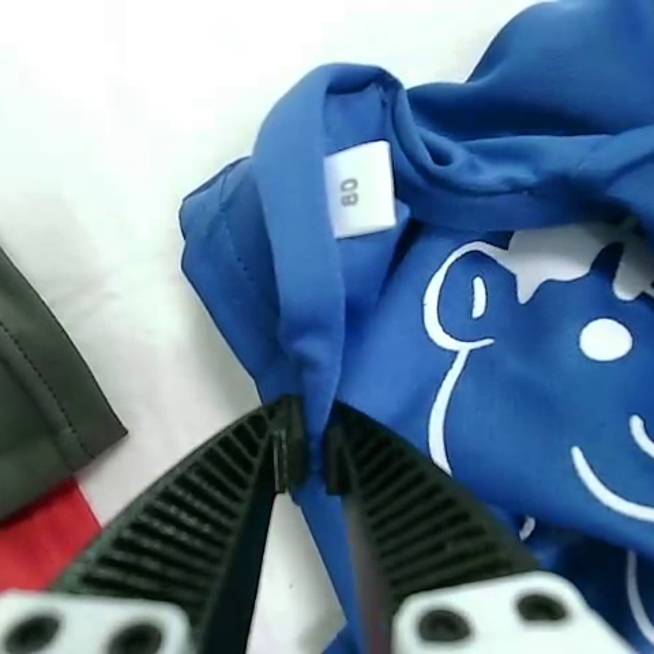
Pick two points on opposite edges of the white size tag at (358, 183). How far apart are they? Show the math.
True span ~ 2.0 cm
Endpoints: (355, 145), (364, 235)
Apparent span = sqrt((364 - 355)**2 + (235 - 145)**2) = 90 px
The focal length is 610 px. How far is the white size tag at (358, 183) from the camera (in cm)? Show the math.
Distance from the camera = focal length * true span / apparent span = 610 * 2.0 / 90 = 13.6 cm
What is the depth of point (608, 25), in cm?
13.5
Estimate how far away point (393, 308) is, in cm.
15.6
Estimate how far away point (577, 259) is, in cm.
15.2
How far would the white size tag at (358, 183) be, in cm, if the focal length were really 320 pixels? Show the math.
Distance from the camera = focal length * true span / apparent span = 320 * 2.0 / 90 = 7.1 cm
